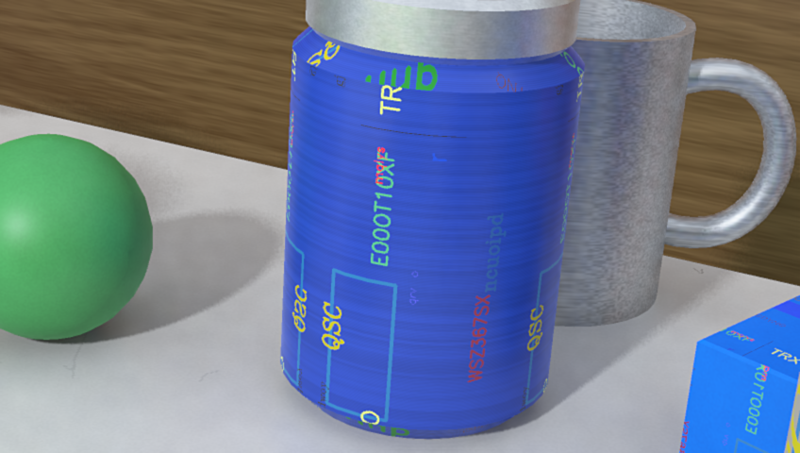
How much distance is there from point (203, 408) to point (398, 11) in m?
0.12

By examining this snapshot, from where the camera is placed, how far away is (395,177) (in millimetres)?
317

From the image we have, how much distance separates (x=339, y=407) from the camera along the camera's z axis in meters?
0.34

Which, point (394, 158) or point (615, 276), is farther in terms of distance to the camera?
point (615, 276)

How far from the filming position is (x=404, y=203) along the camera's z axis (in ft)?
1.04

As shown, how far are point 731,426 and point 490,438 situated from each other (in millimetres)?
61

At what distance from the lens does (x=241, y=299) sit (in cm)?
41.9

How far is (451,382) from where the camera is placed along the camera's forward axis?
33.5 cm

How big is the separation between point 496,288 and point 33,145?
0.13 meters

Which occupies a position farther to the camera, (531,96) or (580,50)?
(580,50)

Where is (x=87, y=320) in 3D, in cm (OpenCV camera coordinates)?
(-8.4, 2.5, 36.9)

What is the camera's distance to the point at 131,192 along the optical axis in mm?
373

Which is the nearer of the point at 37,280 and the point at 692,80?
the point at 37,280

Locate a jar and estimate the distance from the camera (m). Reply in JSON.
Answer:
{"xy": [427, 209], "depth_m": 0.318}

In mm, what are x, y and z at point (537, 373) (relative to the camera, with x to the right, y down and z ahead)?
(35, 38, 352)

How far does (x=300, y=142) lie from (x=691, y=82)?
0.466ft

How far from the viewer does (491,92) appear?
31.0cm

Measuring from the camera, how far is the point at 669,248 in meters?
0.83
